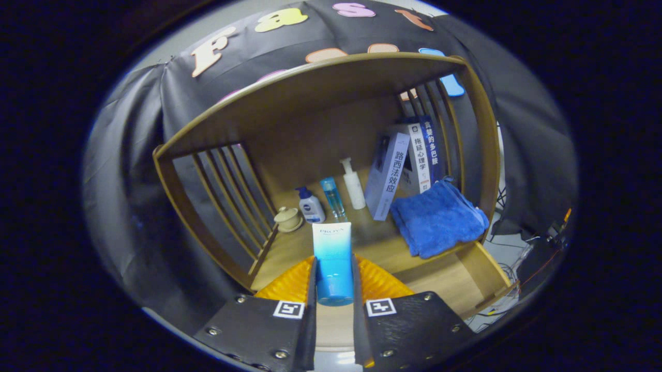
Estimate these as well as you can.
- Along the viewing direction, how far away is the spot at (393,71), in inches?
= 8.0
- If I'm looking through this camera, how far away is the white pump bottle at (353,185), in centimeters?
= 49.5
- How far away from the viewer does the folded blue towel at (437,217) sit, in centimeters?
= 28.2
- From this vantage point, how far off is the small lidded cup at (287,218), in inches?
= 18.7
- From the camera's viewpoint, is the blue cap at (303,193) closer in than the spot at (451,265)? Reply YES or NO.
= NO
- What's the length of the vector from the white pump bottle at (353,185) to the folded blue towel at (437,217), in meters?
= 0.269
